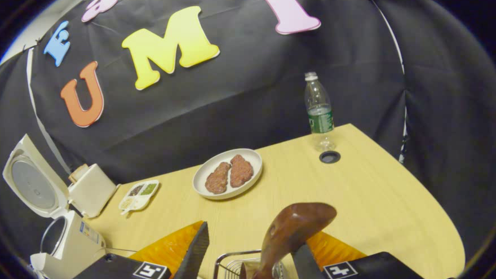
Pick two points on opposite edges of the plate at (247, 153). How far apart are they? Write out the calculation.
True span: about 19.3 cm
Opposite edges: (194, 188), (261, 160)
Span in the image = sqrt((261 - 194)^2 + (188 - 160)^2) = 73 px
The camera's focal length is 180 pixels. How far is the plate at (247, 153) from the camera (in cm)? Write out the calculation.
Distance from the camera = focal length * true span / span in the image = 180 * 19.3 / 73 = 47.6 cm
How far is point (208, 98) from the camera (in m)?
0.592
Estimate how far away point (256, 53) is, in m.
0.520
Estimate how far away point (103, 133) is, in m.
0.634
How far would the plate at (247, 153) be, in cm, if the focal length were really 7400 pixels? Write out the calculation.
Distance from the camera = focal length * true span / span in the image = 7400 * 19.3 / 73 = 1956.4 cm
